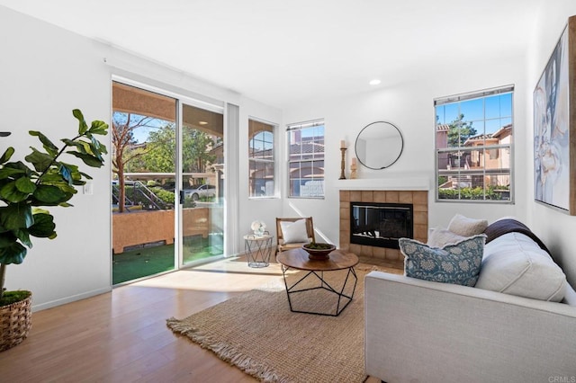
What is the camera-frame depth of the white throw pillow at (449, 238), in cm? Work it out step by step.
Edge pixels: (428, 236), (466, 238)
Physical size across the line of sight ≈ 37.1 cm
Size in pixels = √((466 - 428)² + (238 - 236)²) = 38 px
Focal length ≈ 290 px
Depth = focal length × physical size / size in pixels = 290 × 37.1 / 38 = 283.1 cm
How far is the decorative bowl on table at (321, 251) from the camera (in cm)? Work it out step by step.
Edge pixels: (302, 247), (335, 249)
Physical size across the line of sight ≈ 31.1 cm
Size in pixels = √((335 - 302)² + (249 - 247)²) = 33 px
Depth = focal length × physical size / size in pixels = 290 × 31.1 / 33 = 273.3 cm
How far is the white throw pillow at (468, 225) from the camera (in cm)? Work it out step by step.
Edge pixels: (449, 222), (485, 230)
Physical size across the line of sight ≈ 35.4 cm
Size in pixels = √((485 - 449)² + (230 - 222)²) = 37 px
Depth = focal length × physical size / size in pixels = 290 × 35.4 / 37 = 277.5 cm
